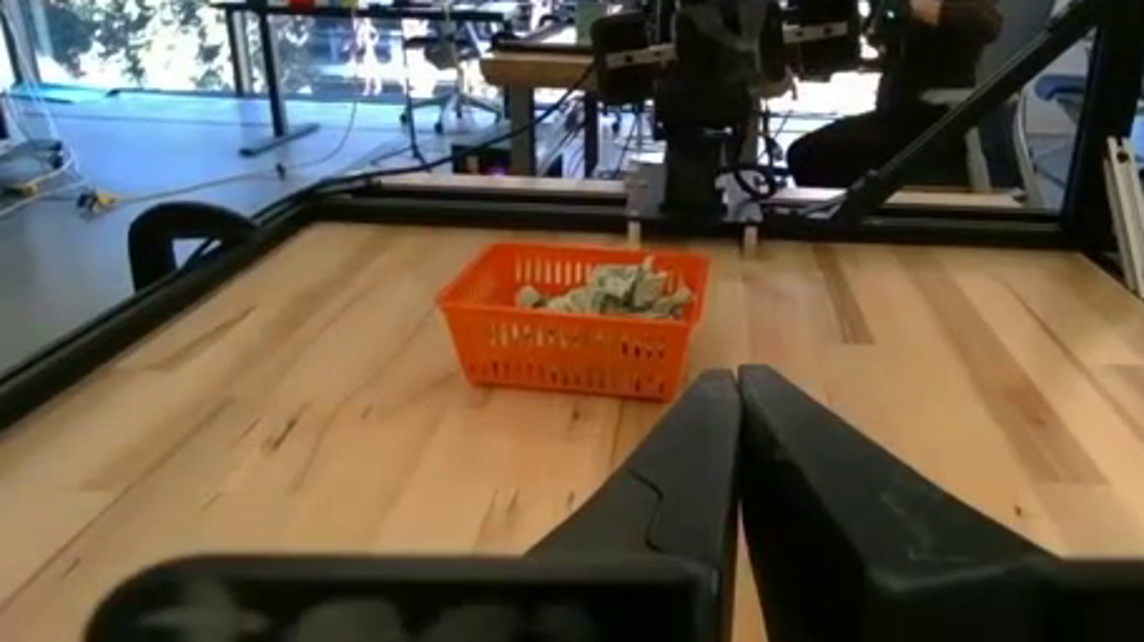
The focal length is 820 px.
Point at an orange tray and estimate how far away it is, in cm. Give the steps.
Position in the image: (525, 349)
Opposite edges: (439, 306), (691, 328)
Size in the image = sqrt((691 - 439)^2 + (328 - 306)^2) = 253 px
Real size: about 14.4 cm
Distance from the camera = focal length * real size / size in the image = 820 * 14.4 / 253 = 46.7 cm
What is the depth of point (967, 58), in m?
2.408
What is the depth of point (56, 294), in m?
2.658
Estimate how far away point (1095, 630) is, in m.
0.035
